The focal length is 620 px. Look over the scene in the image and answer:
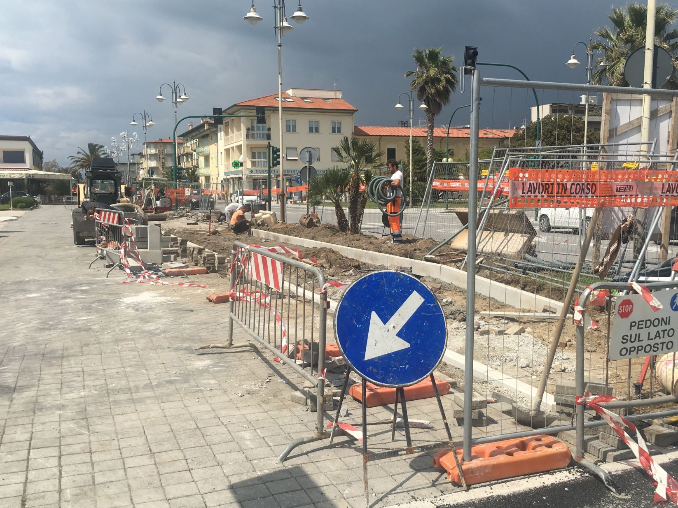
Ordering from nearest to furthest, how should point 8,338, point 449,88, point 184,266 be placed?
point 8,338 < point 184,266 < point 449,88

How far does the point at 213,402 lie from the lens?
5.71 m

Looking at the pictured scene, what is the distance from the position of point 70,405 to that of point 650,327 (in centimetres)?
496

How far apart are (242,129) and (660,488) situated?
7360 cm

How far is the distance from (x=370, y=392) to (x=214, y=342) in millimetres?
3014

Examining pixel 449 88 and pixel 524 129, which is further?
pixel 449 88

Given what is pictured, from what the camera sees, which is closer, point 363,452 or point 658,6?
point 363,452

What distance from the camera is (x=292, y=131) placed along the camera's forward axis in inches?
3053

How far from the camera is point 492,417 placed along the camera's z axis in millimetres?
5090

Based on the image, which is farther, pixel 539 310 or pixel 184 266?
pixel 184 266

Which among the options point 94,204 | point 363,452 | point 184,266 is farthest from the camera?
point 94,204

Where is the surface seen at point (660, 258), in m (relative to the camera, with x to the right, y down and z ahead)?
(4.38, 0.06, 8.24)

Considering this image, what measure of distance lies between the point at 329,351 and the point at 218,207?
5069cm

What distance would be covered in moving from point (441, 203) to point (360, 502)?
39.2 ft

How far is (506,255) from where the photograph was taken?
32.4 ft

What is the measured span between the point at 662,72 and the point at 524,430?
8.43 m

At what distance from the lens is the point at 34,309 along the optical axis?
34.5 ft

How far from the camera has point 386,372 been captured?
4.31m

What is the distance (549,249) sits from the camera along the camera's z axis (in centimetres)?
1000

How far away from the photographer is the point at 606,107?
21.6 ft

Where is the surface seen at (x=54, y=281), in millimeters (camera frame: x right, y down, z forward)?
(-6272, 607, 13962)

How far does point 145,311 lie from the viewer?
10.1 meters

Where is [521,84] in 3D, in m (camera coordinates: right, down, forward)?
(1.25, -1.16, 4.20)
